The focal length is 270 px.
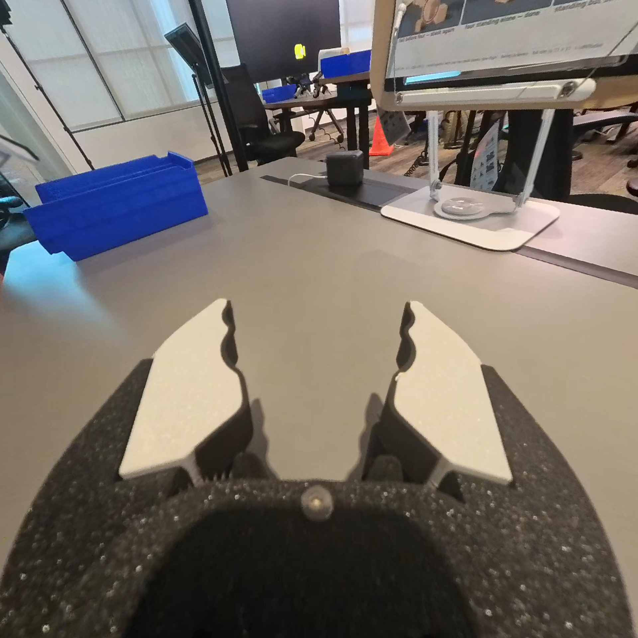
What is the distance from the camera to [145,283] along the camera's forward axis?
0.41 meters

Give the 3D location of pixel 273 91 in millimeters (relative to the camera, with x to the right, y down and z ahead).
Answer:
(-440, -2210, 2596)

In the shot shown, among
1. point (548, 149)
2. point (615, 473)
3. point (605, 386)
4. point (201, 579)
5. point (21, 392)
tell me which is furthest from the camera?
point (548, 149)

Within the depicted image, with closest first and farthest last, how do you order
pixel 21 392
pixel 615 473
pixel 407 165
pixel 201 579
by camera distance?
pixel 201 579 → pixel 615 473 → pixel 21 392 → pixel 407 165

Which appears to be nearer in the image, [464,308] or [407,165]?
[464,308]

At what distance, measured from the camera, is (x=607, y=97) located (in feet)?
0.80

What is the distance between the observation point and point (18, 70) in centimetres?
304.0

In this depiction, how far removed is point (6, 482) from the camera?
8.28 inches

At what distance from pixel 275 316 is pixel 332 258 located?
0.13m

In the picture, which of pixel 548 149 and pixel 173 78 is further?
pixel 173 78

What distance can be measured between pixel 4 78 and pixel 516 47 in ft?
17.00

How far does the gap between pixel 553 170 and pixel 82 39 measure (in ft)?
17.87

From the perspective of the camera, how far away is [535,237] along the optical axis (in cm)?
35.6

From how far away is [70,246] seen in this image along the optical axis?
475 millimetres

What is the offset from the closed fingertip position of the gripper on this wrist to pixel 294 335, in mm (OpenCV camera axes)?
(-26, 27, 142)

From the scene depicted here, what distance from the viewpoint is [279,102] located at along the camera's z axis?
101.45 inches

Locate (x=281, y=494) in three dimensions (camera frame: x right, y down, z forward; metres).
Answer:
(-0.007, 0.033, 0.050)

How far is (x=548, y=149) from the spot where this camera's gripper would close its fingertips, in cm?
77.0

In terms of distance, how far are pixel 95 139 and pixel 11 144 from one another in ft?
15.62

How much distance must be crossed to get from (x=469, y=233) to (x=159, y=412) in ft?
1.40

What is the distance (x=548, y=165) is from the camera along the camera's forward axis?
1.999 ft

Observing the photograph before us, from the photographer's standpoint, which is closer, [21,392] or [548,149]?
[21,392]

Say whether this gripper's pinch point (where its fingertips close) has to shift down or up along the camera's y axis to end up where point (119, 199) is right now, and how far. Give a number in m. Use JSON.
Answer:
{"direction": "up", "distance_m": 0.204}

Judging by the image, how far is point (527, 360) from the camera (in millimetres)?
226

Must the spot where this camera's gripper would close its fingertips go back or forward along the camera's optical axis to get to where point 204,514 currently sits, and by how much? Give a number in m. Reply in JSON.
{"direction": "back", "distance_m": 0.096}

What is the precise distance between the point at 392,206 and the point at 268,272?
0.27 meters

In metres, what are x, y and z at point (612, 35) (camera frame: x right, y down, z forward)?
(0.249, -0.241, 0.227)
